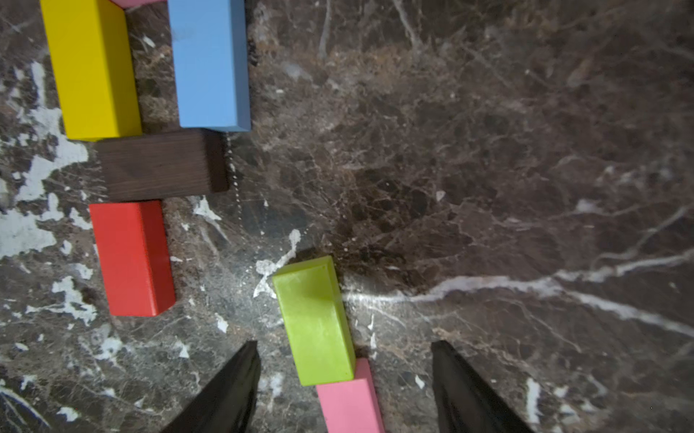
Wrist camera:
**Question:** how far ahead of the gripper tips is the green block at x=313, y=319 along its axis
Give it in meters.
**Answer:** 0.027 m

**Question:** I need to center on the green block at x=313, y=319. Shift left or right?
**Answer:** left

